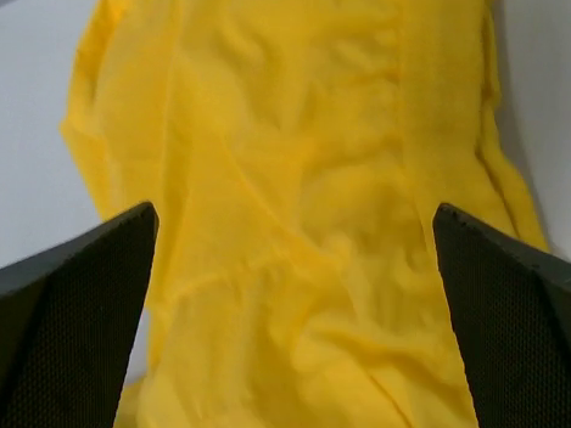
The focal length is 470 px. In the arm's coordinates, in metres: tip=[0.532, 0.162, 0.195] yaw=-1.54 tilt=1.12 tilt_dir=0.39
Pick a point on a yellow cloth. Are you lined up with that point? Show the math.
Yellow cloth: pixel (285, 83)
Spot straight below the gripper: (437, 215)
Offset right in the picture ≈ -0.100 m
Offset up in the picture ≈ 0.093 m
Picture right, in the arm's axes = (cos(yaw), sin(yaw)) = (cos(-1.54), sin(-1.54)) = (0.031, -1.000)
Picture up, in the arm's axes = (-sin(yaw), cos(yaw)) = (1.000, 0.031)
Move = offset right · picture right + offset up · picture up = -0.100 · (0.031, -1.000) + 0.093 · (1.000, 0.031) = (0.090, 0.103) m
Target = tip + move = (0.532, 0.162) + (0.090, 0.103) = (0.622, 0.265) m
Length of the move = √(0.090² + 0.103²) = 0.137 m
Lined up (within 0.02 m)? 0.137 ≥ 0.02, so no
